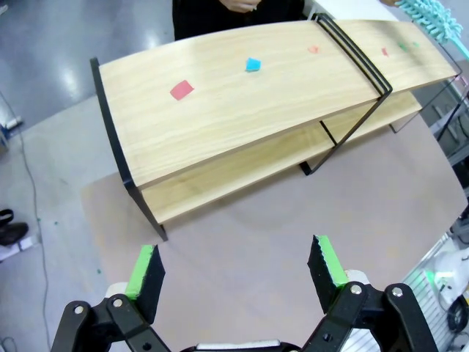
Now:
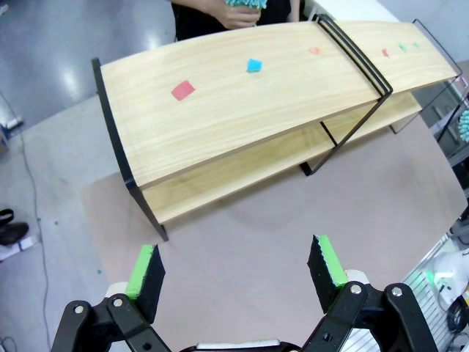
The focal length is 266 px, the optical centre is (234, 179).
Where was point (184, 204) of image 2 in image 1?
[183, 204]
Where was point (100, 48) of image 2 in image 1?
[99, 48]
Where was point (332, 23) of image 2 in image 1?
[331, 22]
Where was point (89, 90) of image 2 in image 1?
[88, 90]
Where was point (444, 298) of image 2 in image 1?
[444, 298]
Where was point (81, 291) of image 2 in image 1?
[81, 291]
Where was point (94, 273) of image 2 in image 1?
[94, 273]
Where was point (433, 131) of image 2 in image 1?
[433, 130]
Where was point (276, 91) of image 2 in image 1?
[275, 90]
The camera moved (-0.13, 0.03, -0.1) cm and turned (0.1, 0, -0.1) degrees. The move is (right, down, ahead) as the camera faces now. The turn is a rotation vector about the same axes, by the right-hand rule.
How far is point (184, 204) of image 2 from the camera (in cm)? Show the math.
In image 1: (183, 204)
Lens distortion: small
With the camera's turn undone = (183, 204) rotated by (-0.1, 0, 0.1) degrees = (183, 204)
Shift in x = 183 - 184 = -1 px, too small to triangulate
Depth: about 45.4 cm
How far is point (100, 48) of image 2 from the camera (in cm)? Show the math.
In image 1: (99, 48)
Lens distortion: too large to triangulate
Depth: about 175.8 cm
